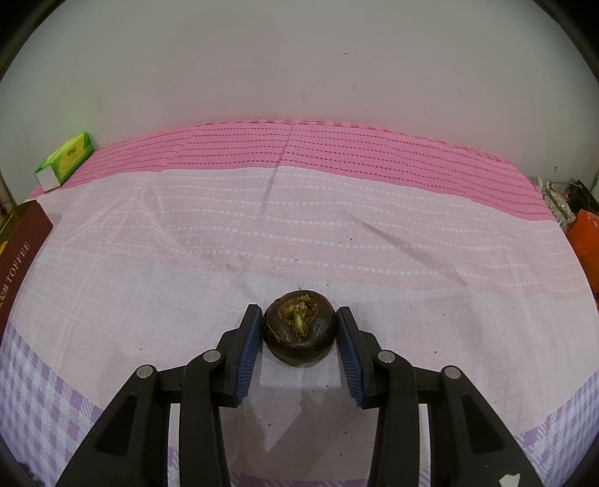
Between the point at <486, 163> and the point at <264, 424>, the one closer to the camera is the point at <264, 424>.
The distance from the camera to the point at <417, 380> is 6.4 centimetres.
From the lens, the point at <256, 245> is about 15.7 centimetres away.
